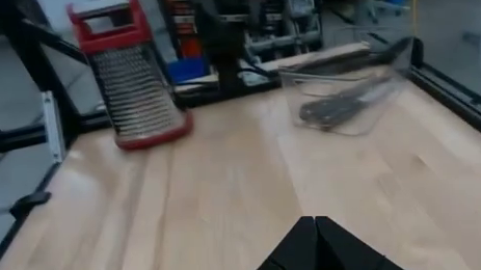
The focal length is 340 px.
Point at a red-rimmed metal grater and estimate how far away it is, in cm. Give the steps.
Location: (150, 123)
Edges: (97, 81), (160, 57)
Apparent size = sqrt((160 - 97)^2 + (81 - 57)^2) = 67 px
Physical size ≈ 11.7 cm
Distance from the camera = focal length * physical size / apparent size = 340 * 11.7 / 67 = 59.4 cm
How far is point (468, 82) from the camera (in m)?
2.530
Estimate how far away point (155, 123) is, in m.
0.635
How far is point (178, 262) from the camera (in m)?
0.409
